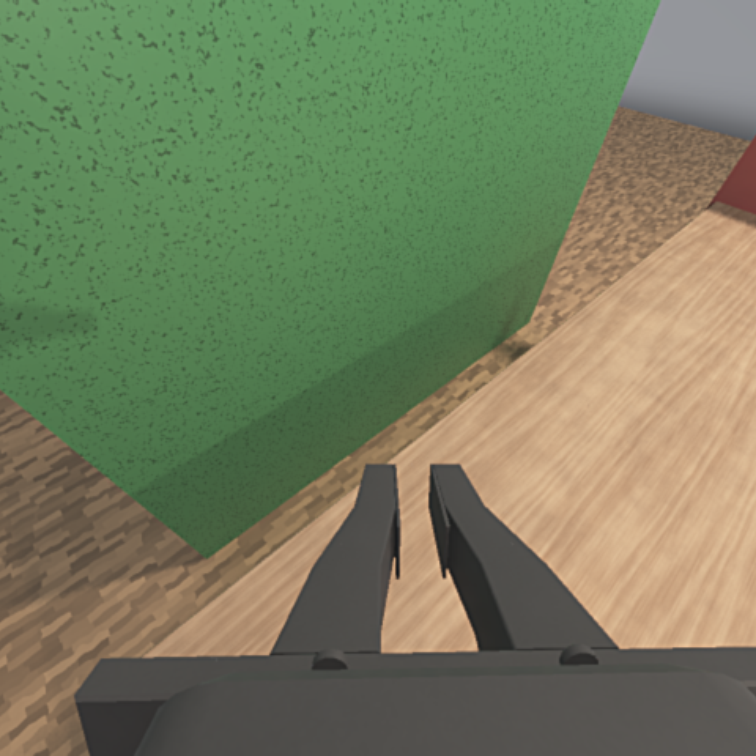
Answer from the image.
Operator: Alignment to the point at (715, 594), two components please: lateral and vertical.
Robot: Right: 301 mm, then down: 222 mm
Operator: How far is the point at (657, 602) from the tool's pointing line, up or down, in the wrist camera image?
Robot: Down: 224 mm
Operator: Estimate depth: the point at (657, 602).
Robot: 348 mm
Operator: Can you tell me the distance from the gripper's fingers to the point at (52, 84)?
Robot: 444 mm
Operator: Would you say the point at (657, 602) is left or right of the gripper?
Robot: Right
